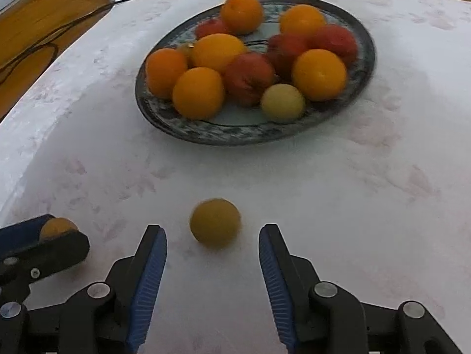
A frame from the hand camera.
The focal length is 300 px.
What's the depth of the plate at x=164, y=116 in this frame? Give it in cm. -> 19.7 cm
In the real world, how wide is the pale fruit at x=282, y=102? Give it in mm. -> 25 mm
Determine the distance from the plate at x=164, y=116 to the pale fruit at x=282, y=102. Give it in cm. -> 7.9 cm
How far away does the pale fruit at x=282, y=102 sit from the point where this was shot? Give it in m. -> 0.160 m
